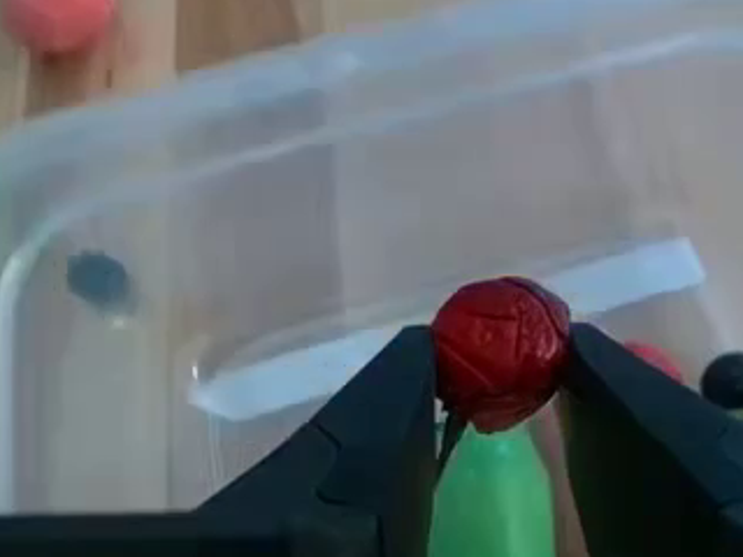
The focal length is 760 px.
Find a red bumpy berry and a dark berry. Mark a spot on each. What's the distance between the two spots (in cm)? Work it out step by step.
Red bumpy berry: pixel (500, 328), depth ≈ 9.5 cm
Dark berry: pixel (737, 381), depth ≈ 15.8 cm
Offset across the image ≈ 5.9 cm
Depth offset = 15.8 − 9.5 = 6.3 cm
Distance = √(offset across the image² + depth offset²) = √(5.9² + 6.3²) = 8.6 cm
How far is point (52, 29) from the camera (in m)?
0.207
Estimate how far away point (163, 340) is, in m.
0.185
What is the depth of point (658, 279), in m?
0.180
